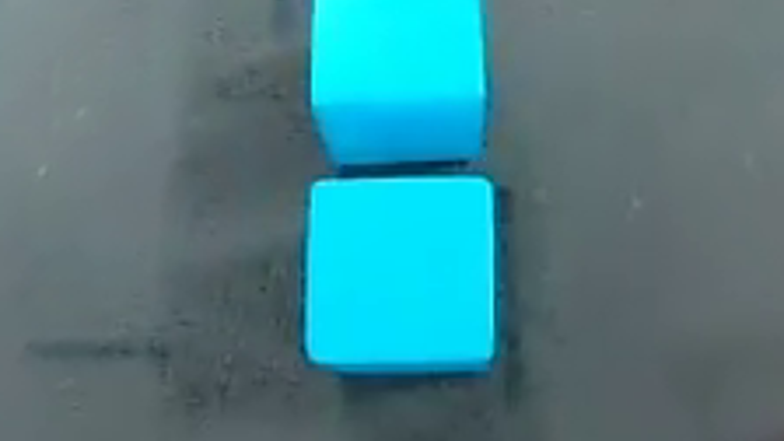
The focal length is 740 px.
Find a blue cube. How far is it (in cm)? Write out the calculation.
Location: (397, 85)
Endpoints: (313, 64), (484, 64)
Apparent size = 484 − 313 = 171 px
Physical size ≈ 3.0 cm
Distance = focal length × physical size ÷ apparent size = 740 × 3.0 ÷ 171 = 13.0 cm
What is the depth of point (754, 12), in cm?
15.8
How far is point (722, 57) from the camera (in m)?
0.156
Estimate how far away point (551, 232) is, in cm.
14.9
